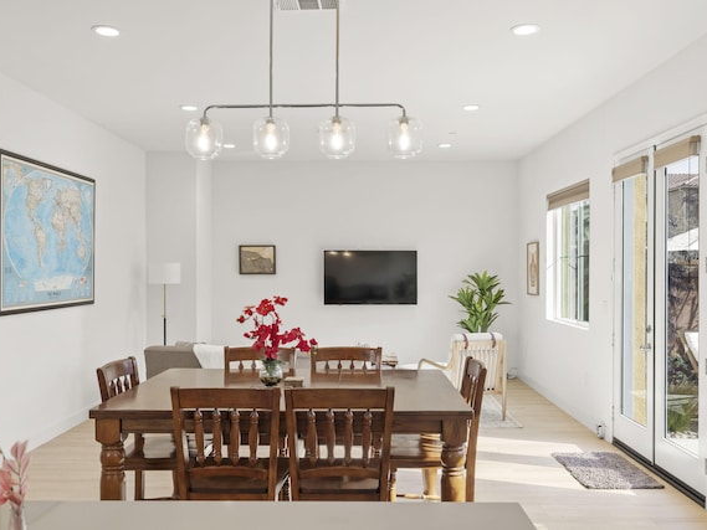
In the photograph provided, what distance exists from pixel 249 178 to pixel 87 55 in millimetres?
4480

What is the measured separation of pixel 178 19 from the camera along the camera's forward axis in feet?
12.6

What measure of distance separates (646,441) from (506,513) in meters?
3.88

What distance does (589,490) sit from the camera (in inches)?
174

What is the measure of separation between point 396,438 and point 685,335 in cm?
218

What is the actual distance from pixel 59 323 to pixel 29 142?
5.03ft

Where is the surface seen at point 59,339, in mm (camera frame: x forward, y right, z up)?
(5888, -2500, -633)

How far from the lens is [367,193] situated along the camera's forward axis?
8968mm

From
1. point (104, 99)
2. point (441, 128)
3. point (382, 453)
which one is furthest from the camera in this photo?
point (441, 128)

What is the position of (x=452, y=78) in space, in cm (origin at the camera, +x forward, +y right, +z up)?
(505, 73, 136)

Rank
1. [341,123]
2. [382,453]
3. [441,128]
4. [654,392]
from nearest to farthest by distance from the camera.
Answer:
[382,453]
[341,123]
[654,392]
[441,128]

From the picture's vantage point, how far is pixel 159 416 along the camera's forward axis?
284 cm

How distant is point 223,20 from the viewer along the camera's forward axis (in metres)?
3.88

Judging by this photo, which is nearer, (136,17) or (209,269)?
(136,17)

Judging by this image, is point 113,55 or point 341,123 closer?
point 341,123

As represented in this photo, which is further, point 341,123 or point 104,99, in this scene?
point 104,99

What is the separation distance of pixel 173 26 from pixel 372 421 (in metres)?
2.58

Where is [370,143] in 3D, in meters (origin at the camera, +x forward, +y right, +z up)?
(7.75, 0.20, 1.37)

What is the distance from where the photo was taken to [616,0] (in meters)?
3.56

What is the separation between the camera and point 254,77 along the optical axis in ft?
16.5

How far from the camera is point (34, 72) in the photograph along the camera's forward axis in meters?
4.92

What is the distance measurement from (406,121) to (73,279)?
4.00 m

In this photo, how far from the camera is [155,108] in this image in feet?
19.7
